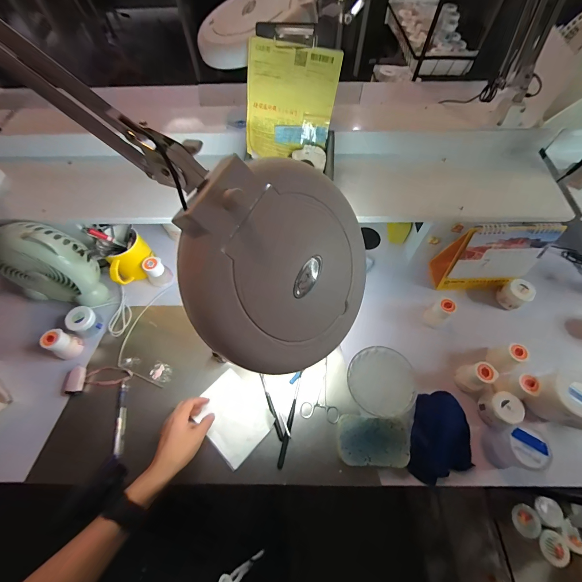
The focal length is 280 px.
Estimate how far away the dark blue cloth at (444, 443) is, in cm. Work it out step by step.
Opposite edges: (435, 391), (435, 484)
Physical span across the view ≈ 16.4 cm
Apparent span = 484 - 391 = 93 px
Depth = focal length · physical span / apparent span = 280 · 16.4 / 93 = 49.4 cm
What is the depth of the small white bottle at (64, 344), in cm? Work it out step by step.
Opposite edges: (42, 334), (80, 354)
Physical span across the view ≈ 8.9 cm
Apparent span = √((80 - 42)² + (354 - 334)²) = 43 px
Depth = focal length · physical span / apparent span = 280 · 8.9 / 43 = 58.0 cm
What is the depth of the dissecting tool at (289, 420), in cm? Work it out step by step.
Opposite edges: (299, 371), (280, 469)
Physical span across the view ≈ 18.4 cm
Apparent span = √((299 - 280)² + (469 - 371)²) = 100 px
Depth = focal length · physical span / apparent span = 280 · 18.4 / 100 = 51.5 cm
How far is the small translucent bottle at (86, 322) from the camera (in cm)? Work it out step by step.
Opposite edges: (63, 322), (102, 322)
Physical span across the view ≈ 8.3 cm
Apparent span = 102 - 63 = 39 px
Depth = focal length · physical span / apparent span = 280 · 8.3 / 39 = 59.6 cm
